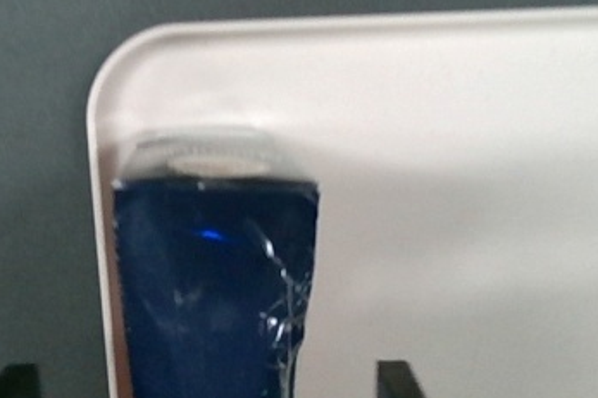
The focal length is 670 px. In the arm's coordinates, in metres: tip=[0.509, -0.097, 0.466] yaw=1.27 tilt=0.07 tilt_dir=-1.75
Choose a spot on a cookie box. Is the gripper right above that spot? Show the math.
Cookie box: pixel (212, 286)
Spot straight below the gripper: (201, 371)
Offset right in the picture ≈ 0.004 m
Offset up in the picture ≈ 0.024 m
Picture right, in the arm's axes = (cos(yaw), sin(yaw)) = (cos(1.27), sin(1.27)) = (0.296, 0.955)
Picture up, in the arm's axes = (-sin(yaw), cos(yaw)) = (-0.955, 0.296)
Move = offset right × picture right + offset up × picture up = 0.004 × (0.296, 0.955) + 0.024 × (-0.955, 0.296) = (-0.022, 0.011) m
Goal = tip + move = (0.509, -0.097) + (-0.022, 0.011) = (0.487, -0.086) m
Distance to move = √((-0.022)² + 0.011²) = 0.025 m
Lined up (within 0.02 m)? 0.025 ≥ 0.02, so no
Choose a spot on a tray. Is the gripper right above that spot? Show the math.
Tray: pixel (523, 183)
Spot straight below the gripper: (201, 371)
Offset right in the picture ≈ 0.087 m
Offset up in the picture ≈ 0.039 m
Picture right, in the arm's axes = (cos(yaw), sin(yaw)) = (cos(1.27), sin(1.27)) = (0.296, 0.955)
Picture up, in the arm's axes = (-sin(yaw), cos(yaw)) = (-0.955, 0.296)
Move = offset right × picture right + offset up × picture up = 0.087 × (0.296, 0.955) + 0.039 × (-0.955, 0.296) = (-0.011, 0.095) m
Goal = tip + move = (0.509, -0.097) + (-0.011, 0.095) = (0.498, -0.002) m
Distance to move = √((-0.011)² + 0.095²) = 0.096 m
Lined up (within 0.02 m)? 0.096 ≥ 0.02, so no
